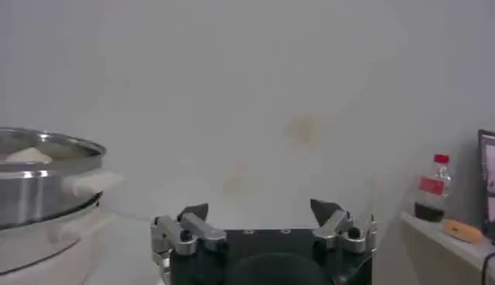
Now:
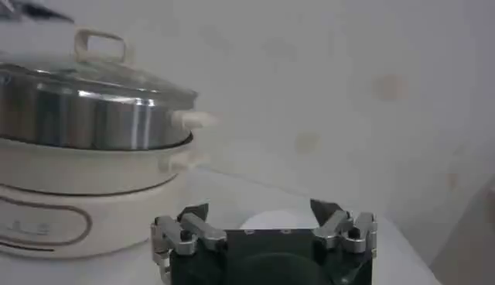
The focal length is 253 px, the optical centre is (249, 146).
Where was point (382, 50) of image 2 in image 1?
[295, 98]
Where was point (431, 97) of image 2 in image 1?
[342, 138]
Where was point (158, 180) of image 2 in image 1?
[48, 253]
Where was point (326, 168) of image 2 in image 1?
[255, 209]
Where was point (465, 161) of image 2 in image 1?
[377, 193]
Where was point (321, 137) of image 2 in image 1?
[248, 180]
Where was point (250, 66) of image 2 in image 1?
[176, 114]
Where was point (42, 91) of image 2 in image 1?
out of view
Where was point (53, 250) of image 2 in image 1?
out of view
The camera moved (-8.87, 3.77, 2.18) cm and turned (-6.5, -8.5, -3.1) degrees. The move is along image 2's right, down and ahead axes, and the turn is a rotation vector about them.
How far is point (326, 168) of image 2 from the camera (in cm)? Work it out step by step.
Match in image 1: (255, 209)
Lens distortion: small
With the camera's turn undone = (255, 209) rotated by (6.5, 8.5, 3.1) degrees = (290, 181)
Disparity in x = 290 - 326 = -36 px
Pixels from centre = 290 - 249 = 41 px
Depth = (focal length · move right - pixels from centre · move ahead) / disparity = (253 · (-8.87) - 41 · 2.18) / (-36) = (-2244.11 - 89.38) / (-36) = -2333.49 / (-36) = 64.8 cm
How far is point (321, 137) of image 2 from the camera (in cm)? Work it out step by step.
Match in image 1: (248, 180)
Lens distortion: small
With the camera's turn undone = (248, 180) rotated by (6.5, 8.5, 3.1) degrees = (285, 152)
Disparity in x = 285 - 321 = -36 px
Pixels from centre = 285 - 249 = 36 px
Depth = (focal length · move right - pixels from centre · move ahead) / disparity = (253 · (-8.87) - 36 · 2.18) / (-36) = (-2244.11 - 78.48) / (-36) = -2322.59 / (-36) = 64.5 cm
